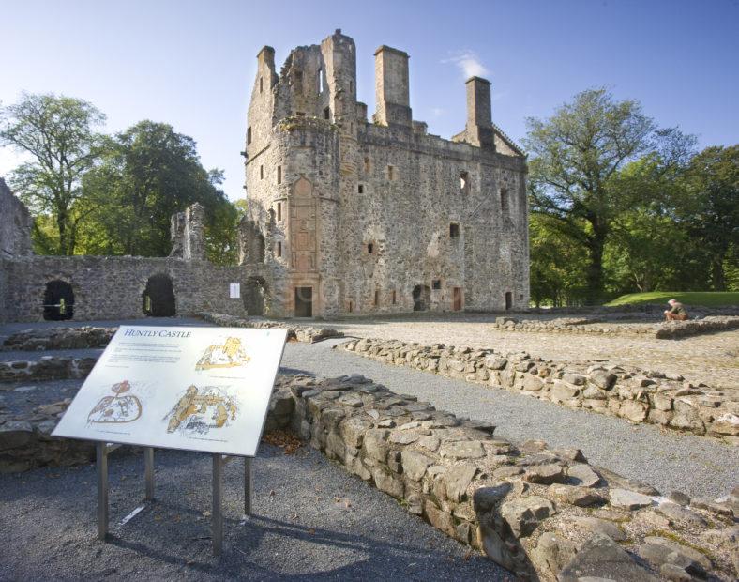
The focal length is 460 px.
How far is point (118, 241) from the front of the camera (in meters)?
33.6

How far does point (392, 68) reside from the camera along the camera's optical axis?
101ft

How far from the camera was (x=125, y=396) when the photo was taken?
127 inches

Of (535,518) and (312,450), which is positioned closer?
(535,518)

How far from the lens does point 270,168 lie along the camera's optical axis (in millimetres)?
26719

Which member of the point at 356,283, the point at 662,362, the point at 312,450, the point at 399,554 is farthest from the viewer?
the point at 356,283

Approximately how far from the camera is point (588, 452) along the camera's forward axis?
15.0ft

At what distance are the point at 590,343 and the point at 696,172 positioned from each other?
101 ft

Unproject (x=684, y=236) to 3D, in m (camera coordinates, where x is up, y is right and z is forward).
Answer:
(4.16, 23.86, 34.94)

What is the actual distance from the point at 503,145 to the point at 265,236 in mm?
20325

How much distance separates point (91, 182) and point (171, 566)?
3560cm

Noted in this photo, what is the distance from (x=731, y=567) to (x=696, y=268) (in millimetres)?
49575

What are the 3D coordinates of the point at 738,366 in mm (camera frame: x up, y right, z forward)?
(-1372, 6708, 8375)

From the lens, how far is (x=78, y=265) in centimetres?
2297

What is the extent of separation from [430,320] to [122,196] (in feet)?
83.0

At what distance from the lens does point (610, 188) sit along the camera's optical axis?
32.6 m

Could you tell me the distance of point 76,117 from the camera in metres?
32.8

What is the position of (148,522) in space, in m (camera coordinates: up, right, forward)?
(-1.72, -1.64, 3.43)

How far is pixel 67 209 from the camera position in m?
33.1

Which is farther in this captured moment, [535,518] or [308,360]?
[308,360]

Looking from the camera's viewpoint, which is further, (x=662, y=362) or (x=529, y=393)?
(x=662, y=362)

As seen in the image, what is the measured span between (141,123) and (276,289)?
66.9ft

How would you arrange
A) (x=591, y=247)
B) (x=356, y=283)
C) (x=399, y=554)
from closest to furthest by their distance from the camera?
(x=399, y=554) < (x=356, y=283) < (x=591, y=247)
